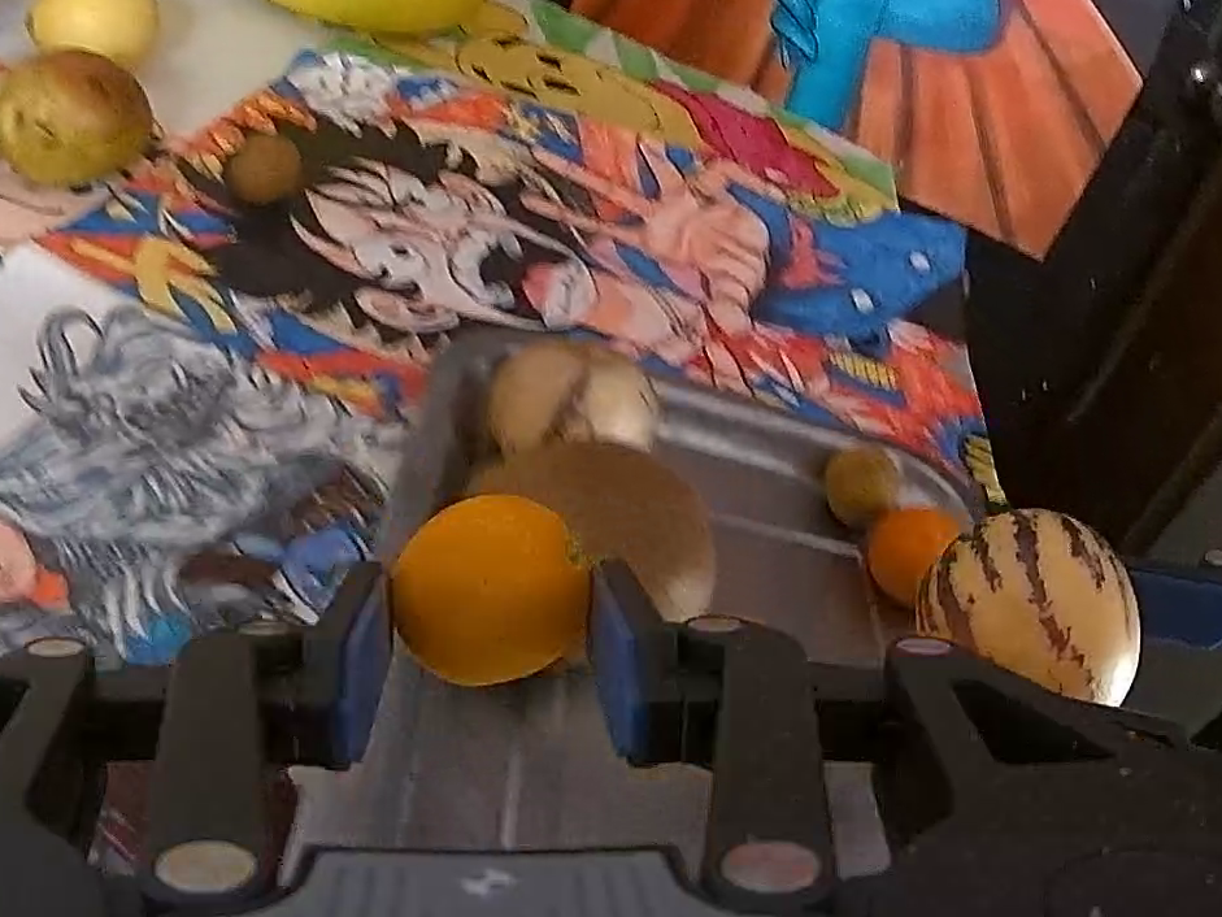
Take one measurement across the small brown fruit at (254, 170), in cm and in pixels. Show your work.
Real size ≈ 3.1 cm
Endpoints: (225, 180), (300, 157)
Size in pixels = √((300 − 225)² + (180 − 157)²) = 78 px
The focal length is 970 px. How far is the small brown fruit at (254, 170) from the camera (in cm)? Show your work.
Distance from the camera = focal length × real size / size in pixels = 970 × 3.1 / 78 = 38.6 cm
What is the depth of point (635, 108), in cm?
60.6
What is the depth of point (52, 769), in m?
0.073
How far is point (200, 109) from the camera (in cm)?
42.2
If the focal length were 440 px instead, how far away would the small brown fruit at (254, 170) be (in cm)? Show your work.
Distance from the camera = focal length × real size / size in pixels = 440 × 3.1 / 78 = 17.5 cm
